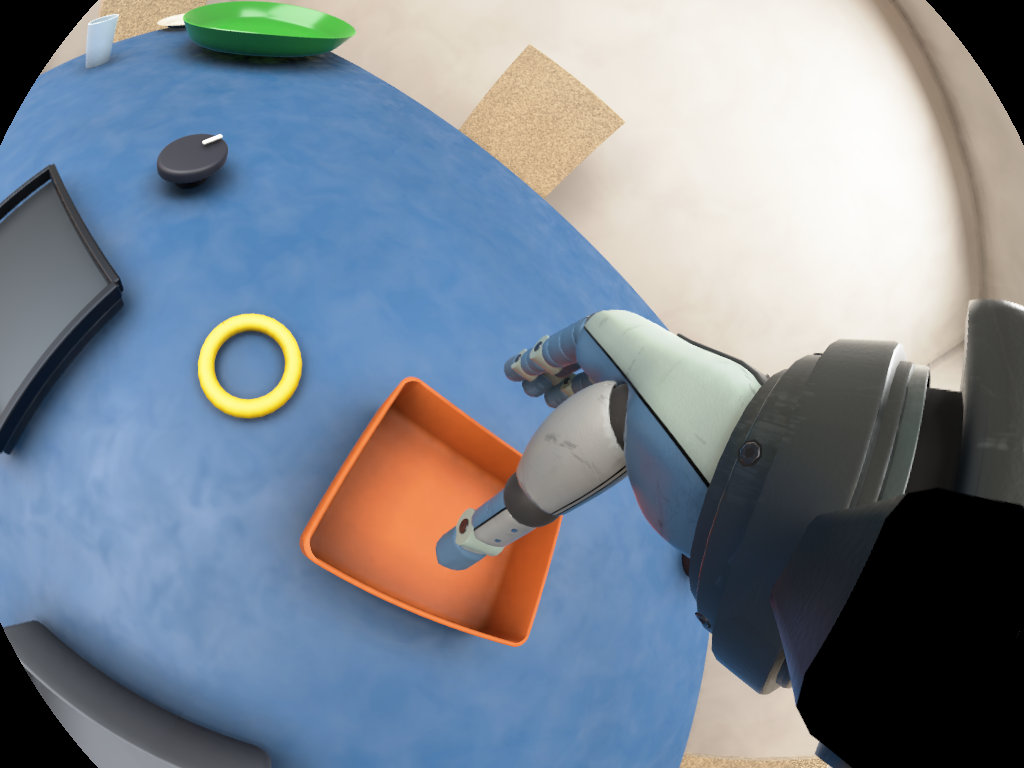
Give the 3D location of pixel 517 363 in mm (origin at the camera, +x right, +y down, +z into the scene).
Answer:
(3, -10, 167)

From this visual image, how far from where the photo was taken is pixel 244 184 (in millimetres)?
209

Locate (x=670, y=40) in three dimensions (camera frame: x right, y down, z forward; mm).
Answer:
(637, -1380, 753)

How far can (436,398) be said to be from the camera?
204mm

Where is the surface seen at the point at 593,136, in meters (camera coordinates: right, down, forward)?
(0.284, -0.862, 0.945)

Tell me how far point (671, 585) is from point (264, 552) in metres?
0.428

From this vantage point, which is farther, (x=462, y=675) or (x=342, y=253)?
(x=342, y=253)

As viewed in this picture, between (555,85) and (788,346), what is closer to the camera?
(555,85)

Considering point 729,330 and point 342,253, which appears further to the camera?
point 729,330

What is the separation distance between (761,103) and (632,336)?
1692 millimetres

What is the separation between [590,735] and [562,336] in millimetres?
356

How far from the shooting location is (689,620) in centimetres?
34.0

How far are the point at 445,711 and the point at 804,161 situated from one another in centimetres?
194.5

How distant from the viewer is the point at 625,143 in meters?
1.167

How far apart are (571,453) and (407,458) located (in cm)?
17.1

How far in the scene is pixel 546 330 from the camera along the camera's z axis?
389 millimetres

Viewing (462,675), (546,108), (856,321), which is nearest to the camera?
(462,675)

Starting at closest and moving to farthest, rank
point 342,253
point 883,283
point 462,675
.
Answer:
point 462,675
point 342,253
point 883,283

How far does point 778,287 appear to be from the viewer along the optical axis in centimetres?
134.4

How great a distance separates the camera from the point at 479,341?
1.033ft

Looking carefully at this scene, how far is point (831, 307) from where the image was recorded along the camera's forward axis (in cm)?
126.0

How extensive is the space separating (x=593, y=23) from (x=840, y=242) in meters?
1.528

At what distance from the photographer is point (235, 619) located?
11.0 centimetres
